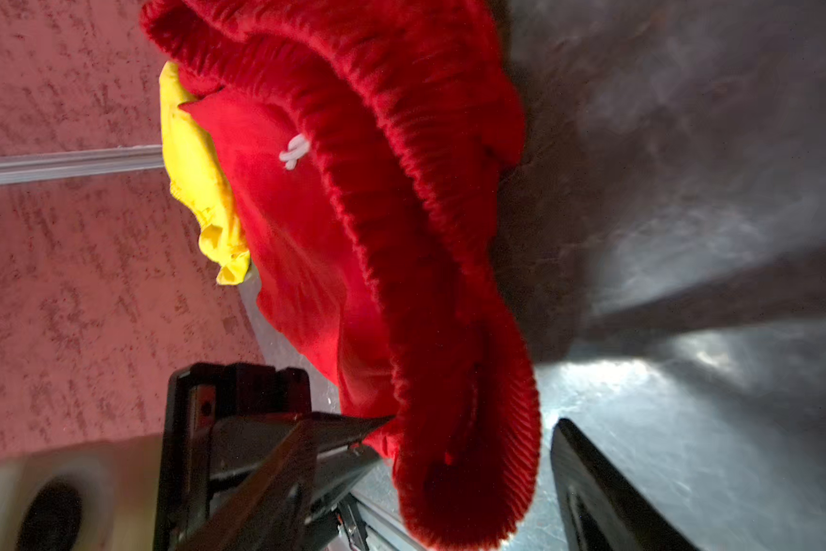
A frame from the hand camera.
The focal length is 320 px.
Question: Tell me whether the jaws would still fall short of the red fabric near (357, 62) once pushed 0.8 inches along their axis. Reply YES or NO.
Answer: YES

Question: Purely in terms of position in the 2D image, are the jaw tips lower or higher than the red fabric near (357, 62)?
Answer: lower

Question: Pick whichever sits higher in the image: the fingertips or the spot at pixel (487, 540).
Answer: the fingertips

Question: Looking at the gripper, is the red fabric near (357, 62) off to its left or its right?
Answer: left

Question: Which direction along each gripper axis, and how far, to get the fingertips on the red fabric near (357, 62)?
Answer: left 0.7 inches, then up 3.6 inches, then forward 1.2 inches

